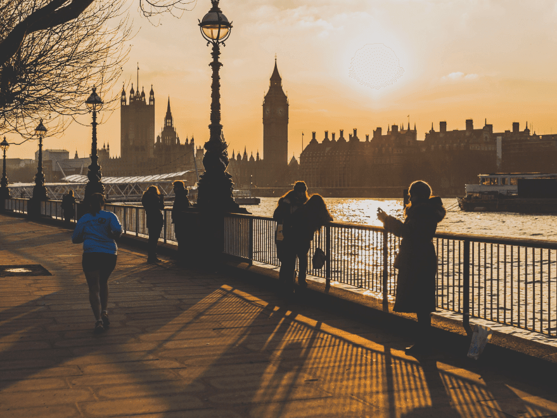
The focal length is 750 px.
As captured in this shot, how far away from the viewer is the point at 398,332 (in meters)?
9.16

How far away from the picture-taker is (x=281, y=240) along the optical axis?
11.6m

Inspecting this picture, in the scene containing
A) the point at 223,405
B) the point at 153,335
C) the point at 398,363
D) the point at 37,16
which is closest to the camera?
the point at 223,405

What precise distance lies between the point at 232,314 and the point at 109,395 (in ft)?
13.9

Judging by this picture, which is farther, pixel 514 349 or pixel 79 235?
pixel 79 235

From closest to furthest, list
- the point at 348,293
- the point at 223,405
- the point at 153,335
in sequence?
the point at 223,405, the point at 153,335, the point at 348,293

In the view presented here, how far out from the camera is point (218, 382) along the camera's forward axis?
678 centimetres

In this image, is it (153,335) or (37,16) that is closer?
(153,335)

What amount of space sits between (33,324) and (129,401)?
13.5ft

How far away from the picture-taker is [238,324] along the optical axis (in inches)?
385

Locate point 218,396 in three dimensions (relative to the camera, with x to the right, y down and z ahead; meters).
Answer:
(-0.49, 1.55, 6.31)

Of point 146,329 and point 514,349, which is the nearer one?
point 514,349

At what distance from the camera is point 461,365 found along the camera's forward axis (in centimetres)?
741

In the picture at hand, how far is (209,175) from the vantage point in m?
16.8

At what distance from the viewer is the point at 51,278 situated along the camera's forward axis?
14798 millimetres

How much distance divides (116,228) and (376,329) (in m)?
3.51

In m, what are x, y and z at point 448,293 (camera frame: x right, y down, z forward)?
(2.31, 1.16, 10.07)

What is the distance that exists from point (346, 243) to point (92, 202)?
3.79 m

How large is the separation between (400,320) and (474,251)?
1552mm

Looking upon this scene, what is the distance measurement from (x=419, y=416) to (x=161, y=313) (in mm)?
5624

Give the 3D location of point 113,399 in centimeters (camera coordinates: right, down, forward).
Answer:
(-132, 154, 630)

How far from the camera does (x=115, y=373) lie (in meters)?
7.20

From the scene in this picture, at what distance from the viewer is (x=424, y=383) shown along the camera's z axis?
6749mm
